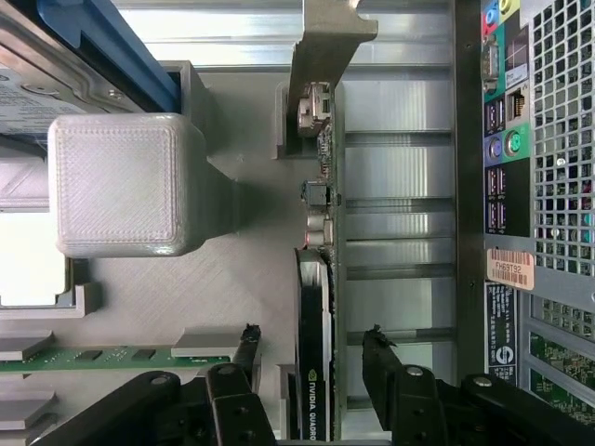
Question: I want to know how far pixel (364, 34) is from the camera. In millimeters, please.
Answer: 93 mm.

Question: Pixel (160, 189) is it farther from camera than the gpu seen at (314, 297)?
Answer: No.

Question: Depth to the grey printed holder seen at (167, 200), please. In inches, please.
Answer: 2.8 in.

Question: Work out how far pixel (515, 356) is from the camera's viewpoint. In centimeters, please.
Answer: 20.6 cm.

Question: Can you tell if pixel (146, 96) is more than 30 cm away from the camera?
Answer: No.

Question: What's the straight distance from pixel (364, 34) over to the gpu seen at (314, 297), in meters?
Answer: 0.092 m.

